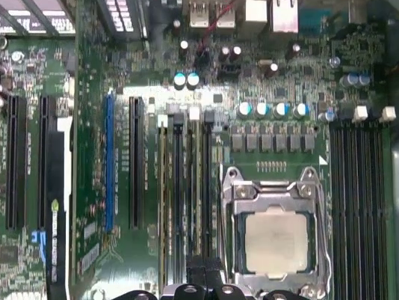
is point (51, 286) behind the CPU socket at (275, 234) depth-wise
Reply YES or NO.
NO
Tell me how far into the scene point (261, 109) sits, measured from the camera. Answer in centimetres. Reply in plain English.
Measured from the camera, point (261, 109) is 20.9 cm away.
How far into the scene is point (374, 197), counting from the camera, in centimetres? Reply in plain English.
The distance between the lens and point (374, 197) is 21.8 cm.
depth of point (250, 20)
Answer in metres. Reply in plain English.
From the lens, point (250, 20) is about 0.192 m away.
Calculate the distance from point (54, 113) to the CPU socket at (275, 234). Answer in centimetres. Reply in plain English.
The straight-line distance between point (54, 113) and the CPU socket at (275, 234) is 17.3 cm.
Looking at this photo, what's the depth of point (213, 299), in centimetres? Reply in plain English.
The range from the camera to point (213, 299) is 11.2 cm.
